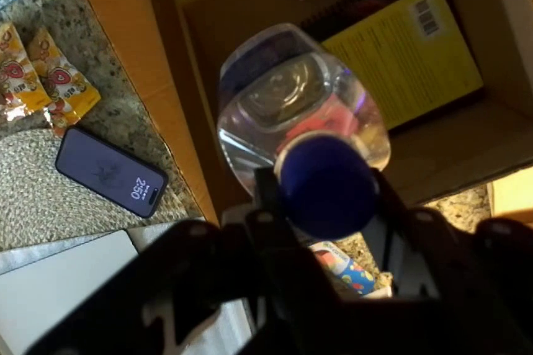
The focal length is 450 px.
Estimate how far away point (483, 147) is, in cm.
42.0
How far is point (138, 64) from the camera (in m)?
0.433
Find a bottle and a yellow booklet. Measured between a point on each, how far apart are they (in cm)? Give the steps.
Bottle: at (294, 97), depth ≈ 19.7 cm
Yellow booklet: at (401, 48), depth ≈ 55.1 cm
Difference across the image ≈ 20.3 cm
Depth difference = 55.1 − 19.7 = 35.4 cm
Straight-line distance = √(difference across the image² + depth difference²) = √(20.3² + 35.4²) = 40.8 cm
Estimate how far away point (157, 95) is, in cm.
44.3
